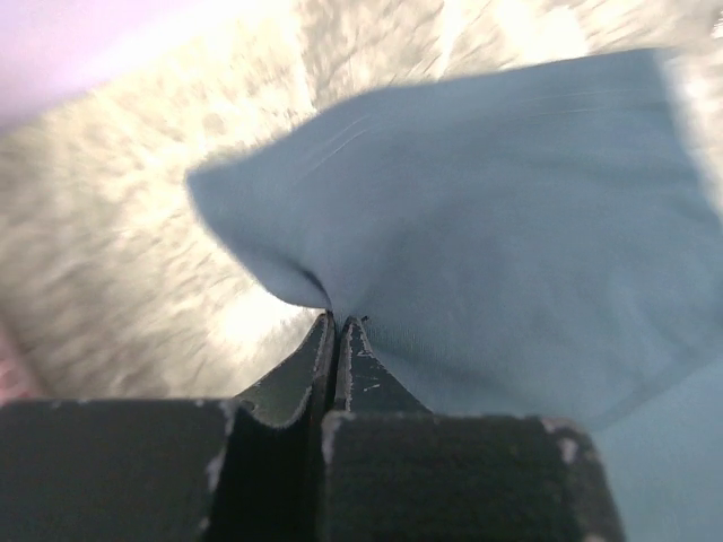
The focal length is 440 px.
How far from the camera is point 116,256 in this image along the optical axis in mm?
193

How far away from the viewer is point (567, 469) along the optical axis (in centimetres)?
3.1

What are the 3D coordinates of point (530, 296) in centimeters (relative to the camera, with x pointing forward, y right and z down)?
(18.0, 6.9, 0.9)

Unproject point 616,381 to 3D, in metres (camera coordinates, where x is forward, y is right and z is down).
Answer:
(0.179, 0.105, 0.044)

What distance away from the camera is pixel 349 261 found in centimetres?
18.2

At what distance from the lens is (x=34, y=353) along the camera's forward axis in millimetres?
198

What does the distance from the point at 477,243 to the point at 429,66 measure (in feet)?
0.247

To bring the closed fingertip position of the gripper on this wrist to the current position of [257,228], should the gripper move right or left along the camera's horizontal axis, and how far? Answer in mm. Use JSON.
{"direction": "left", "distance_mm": 37}

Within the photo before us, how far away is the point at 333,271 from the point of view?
0.598 ft

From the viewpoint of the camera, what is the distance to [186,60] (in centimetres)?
18.5

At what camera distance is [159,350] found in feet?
0.640

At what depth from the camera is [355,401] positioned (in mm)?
78

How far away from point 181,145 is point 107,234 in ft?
0.167

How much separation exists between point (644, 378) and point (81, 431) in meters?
0.203

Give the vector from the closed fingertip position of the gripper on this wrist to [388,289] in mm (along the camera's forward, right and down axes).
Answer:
(33, 17, -11)

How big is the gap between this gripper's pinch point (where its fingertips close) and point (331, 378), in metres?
0.054

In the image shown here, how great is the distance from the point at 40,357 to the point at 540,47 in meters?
0.254

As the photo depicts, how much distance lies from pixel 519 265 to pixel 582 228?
3.0 cm

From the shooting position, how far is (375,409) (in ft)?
0.247

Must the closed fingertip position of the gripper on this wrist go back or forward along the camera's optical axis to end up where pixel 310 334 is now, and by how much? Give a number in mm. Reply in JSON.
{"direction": "back", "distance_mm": 27}

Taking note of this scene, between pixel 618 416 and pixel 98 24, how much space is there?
25.7cm

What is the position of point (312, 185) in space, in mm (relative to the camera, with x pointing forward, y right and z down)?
(183, -20, -36)
